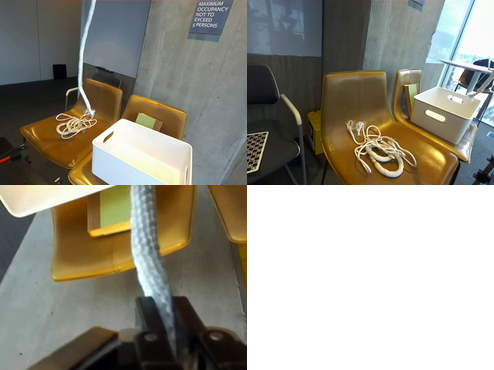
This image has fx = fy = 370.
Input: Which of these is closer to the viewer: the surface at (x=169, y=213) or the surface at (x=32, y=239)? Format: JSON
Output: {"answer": "surface at (x=169, y=213)"}
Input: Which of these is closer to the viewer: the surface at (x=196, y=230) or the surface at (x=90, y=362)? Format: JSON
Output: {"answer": "surface at (x=90, y=362)"}
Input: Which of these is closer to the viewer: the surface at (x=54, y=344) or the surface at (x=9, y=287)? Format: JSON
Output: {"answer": "surface at (x=54, y=344)"}
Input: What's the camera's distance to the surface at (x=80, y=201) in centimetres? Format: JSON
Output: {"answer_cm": 101.4}
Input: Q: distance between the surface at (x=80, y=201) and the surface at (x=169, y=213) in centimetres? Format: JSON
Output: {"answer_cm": 28.0}
